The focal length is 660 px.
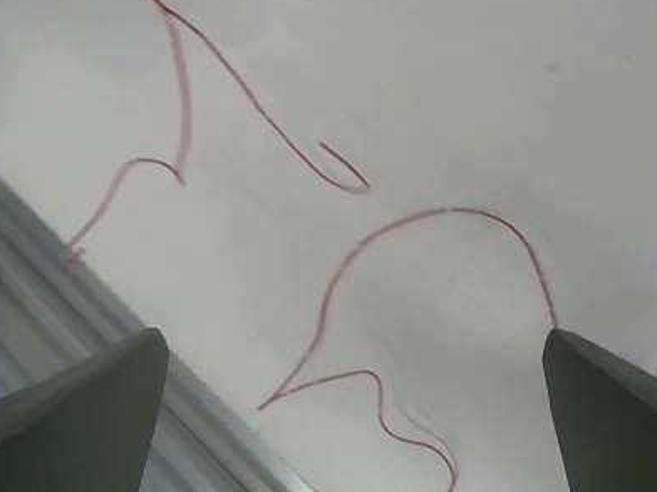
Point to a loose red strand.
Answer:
[361,246]

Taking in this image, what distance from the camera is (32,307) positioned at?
0.43m

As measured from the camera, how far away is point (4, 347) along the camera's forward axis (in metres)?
0.43

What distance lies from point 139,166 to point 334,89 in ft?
0.43

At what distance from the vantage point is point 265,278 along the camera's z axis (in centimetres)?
37.1

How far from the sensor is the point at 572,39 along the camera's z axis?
33.0 cm

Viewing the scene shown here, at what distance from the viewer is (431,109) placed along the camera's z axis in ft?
1.15

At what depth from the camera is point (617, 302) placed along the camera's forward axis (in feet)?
1.01

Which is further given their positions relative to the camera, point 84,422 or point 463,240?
point 463,240

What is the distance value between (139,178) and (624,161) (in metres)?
0.28

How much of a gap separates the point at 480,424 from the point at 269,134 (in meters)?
0.20

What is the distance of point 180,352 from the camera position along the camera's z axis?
0.39 metres

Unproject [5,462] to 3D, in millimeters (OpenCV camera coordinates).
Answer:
(-41, 28, 84)

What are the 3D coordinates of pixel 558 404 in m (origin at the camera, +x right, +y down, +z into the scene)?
(0.051, 0.034, 0.139)

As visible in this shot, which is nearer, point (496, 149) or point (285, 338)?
point (496, 149)

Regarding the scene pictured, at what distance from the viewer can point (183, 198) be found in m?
0.39

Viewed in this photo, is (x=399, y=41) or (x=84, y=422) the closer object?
(x=84, y=422)

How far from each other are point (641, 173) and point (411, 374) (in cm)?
15.1
